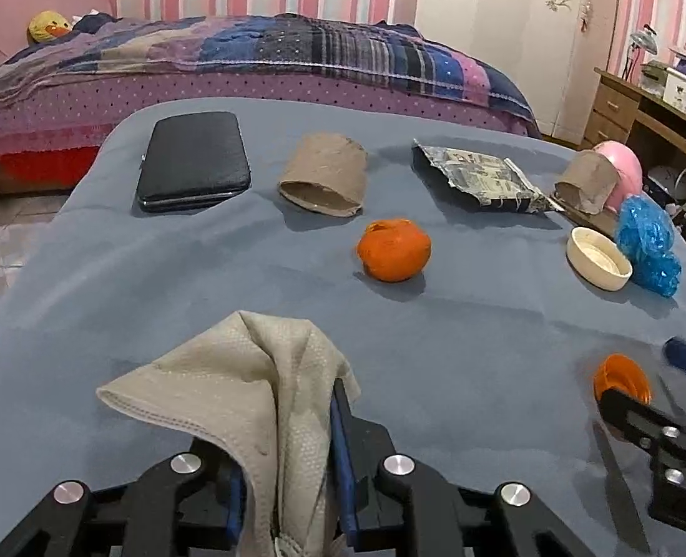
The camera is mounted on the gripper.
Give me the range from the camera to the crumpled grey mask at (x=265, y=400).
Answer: About 3.7 inches from the camera.
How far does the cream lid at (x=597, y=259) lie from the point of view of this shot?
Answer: Approximately 10.3 inches.
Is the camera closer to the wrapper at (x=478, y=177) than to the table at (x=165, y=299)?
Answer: No.
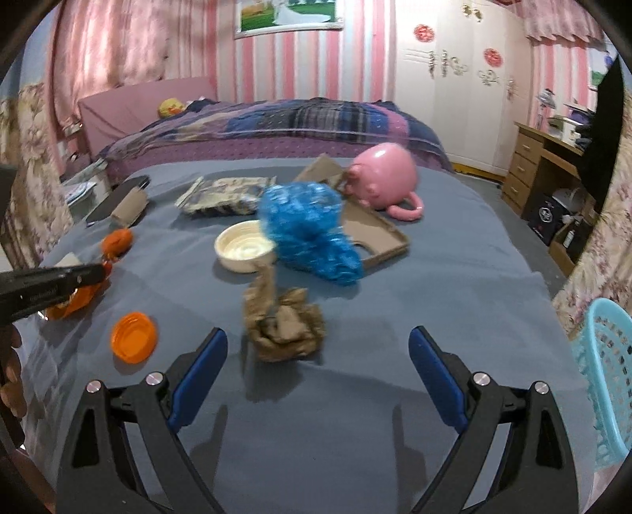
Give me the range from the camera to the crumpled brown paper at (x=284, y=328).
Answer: About 5.0 inches from the camera.
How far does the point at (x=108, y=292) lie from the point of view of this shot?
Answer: Approximately 6.8 inches.
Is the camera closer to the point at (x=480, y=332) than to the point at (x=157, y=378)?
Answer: No.
